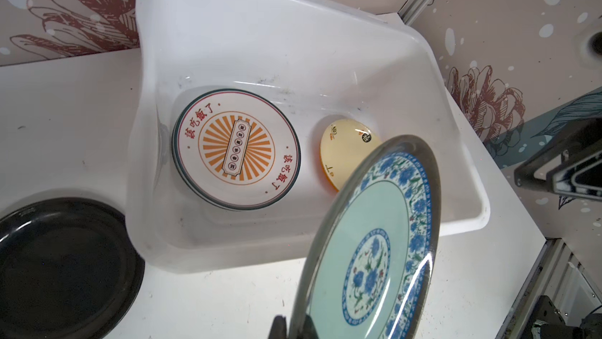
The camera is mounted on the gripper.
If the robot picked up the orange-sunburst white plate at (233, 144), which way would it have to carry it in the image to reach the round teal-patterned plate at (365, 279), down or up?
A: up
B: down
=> B
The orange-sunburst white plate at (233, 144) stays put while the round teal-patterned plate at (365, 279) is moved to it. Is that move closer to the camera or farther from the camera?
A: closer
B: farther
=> B
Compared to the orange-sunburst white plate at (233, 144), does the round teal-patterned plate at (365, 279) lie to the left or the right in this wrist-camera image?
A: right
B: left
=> A
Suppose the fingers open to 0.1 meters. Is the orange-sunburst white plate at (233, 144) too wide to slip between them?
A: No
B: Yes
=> B
